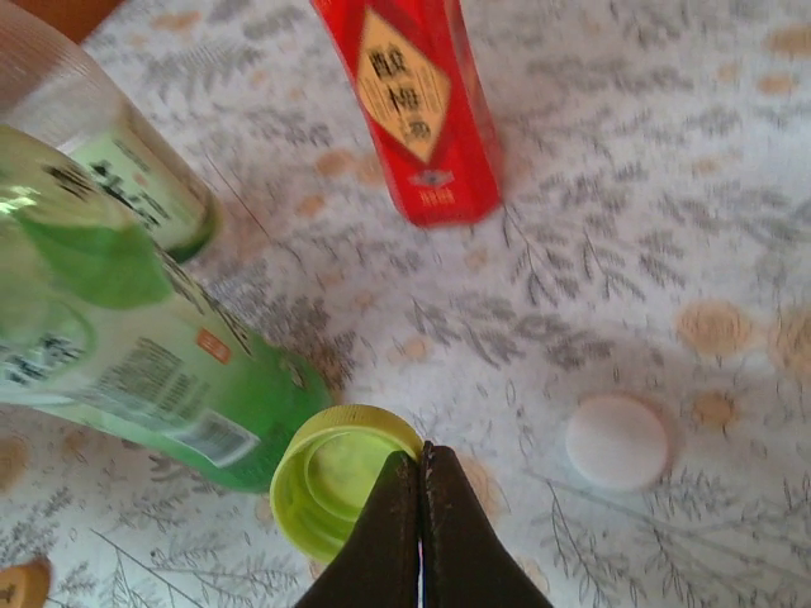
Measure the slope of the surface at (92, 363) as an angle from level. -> 83°.
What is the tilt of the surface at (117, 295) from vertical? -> 2°.
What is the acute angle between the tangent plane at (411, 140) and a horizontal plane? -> 89°.
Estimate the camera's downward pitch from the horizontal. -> 55°.
